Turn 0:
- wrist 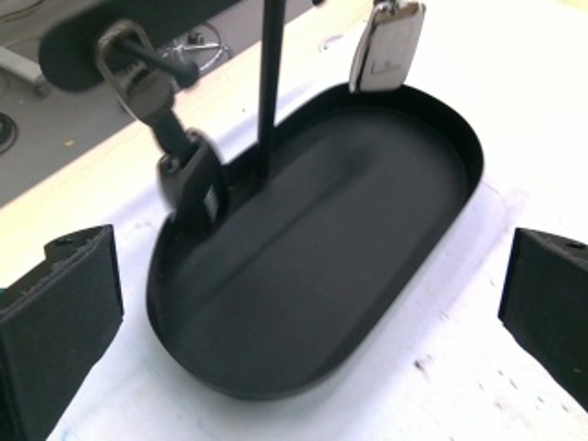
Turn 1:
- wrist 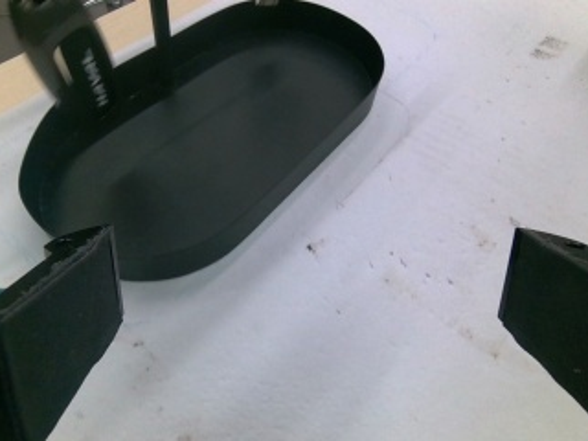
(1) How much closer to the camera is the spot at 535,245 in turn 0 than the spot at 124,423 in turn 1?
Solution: 99 millimetres.
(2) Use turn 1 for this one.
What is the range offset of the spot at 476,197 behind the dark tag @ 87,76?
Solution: 62 millimetres.
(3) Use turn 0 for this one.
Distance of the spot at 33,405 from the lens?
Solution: 58 millimetres.
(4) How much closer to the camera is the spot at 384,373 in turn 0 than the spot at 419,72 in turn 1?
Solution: 116 millimetres.
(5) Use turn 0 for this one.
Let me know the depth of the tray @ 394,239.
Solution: 307 millimetres.
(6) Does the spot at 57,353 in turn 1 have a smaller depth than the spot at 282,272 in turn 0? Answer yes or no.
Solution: Yes.
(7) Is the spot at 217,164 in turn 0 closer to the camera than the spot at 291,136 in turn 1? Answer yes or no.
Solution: Yes.
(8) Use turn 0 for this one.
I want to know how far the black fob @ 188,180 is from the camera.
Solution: 236 millimetres.
